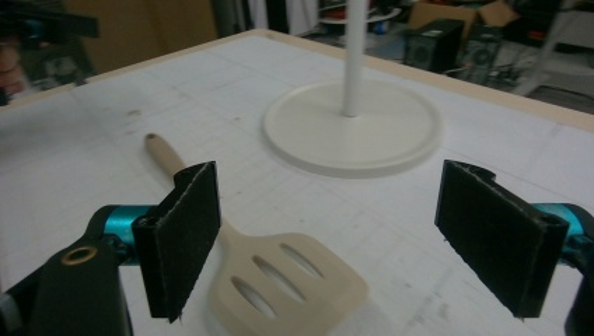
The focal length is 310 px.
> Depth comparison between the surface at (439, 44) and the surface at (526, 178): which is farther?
surface at (439, 44)
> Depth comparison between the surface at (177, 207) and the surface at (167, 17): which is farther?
surface at (167, 17)
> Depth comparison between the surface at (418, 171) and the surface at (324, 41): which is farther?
surface at (324, 41)
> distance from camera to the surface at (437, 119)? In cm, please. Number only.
34.6
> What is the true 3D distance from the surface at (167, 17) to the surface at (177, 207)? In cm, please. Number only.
203.5
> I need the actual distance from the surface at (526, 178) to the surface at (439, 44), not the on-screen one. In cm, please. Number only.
152.2
